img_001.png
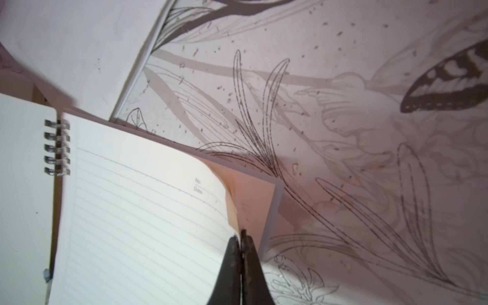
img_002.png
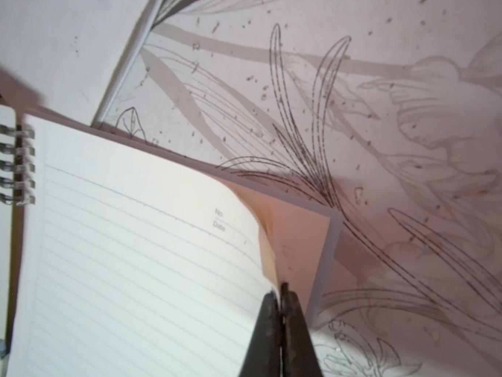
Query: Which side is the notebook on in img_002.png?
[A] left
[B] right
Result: [A] left
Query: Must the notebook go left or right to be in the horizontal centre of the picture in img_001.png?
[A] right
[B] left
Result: [A] right
